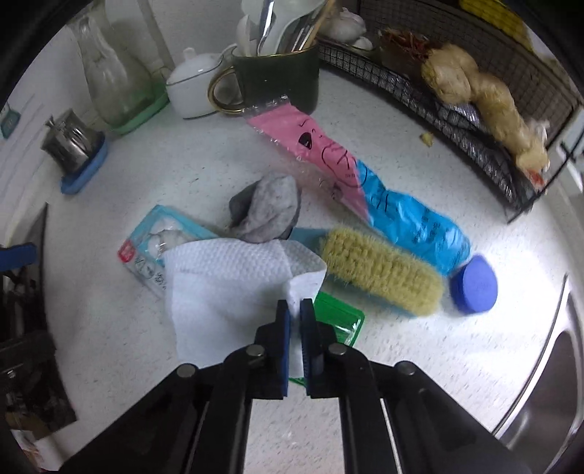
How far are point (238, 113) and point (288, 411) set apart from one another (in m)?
0.296

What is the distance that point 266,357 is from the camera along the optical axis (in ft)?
0.239

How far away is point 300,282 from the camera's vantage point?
0.413 ft

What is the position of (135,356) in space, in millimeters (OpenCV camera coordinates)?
(-135, 92, 136)

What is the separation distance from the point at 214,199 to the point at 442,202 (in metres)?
0.214

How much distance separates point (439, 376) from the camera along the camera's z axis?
126 mm

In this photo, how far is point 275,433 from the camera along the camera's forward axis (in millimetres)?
114

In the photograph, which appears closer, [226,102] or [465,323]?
[465,323]

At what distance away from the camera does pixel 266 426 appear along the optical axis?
11.6 centimetres

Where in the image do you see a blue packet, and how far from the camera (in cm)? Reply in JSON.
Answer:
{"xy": [145, 240], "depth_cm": 17.3}

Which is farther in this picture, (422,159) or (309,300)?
(422,159)

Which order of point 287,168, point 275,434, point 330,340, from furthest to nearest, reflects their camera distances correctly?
1. point 287,168
2. point 275,434
3. point 330,340

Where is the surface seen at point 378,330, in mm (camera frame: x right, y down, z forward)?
(61, 60, 147)

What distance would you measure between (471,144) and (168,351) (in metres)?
0.360

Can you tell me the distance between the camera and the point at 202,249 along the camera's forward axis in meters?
0.137

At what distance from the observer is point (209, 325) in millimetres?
138

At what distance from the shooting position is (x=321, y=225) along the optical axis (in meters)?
0.177

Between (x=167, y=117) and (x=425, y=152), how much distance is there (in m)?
0.341

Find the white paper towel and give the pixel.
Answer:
[226, 276]

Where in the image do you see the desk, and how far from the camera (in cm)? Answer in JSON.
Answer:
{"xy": [182, 164], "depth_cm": 20.1}
